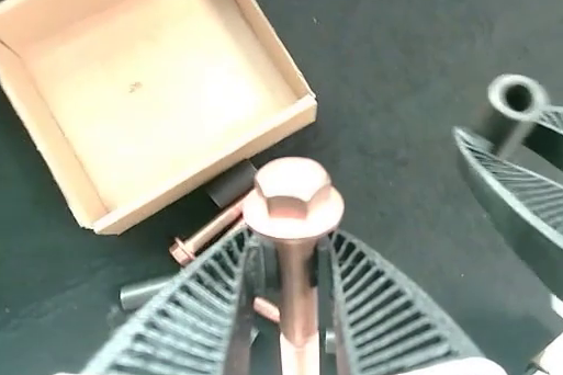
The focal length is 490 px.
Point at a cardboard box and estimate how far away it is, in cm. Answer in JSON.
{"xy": [146, 74], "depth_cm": 35.9}
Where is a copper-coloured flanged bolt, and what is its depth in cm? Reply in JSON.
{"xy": [293, 207], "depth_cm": 11.5}
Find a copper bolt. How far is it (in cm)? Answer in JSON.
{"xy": [183, 251], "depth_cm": 31.6}
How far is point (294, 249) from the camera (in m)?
0.117
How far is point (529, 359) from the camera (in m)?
0.321
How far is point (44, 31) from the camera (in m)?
0.347
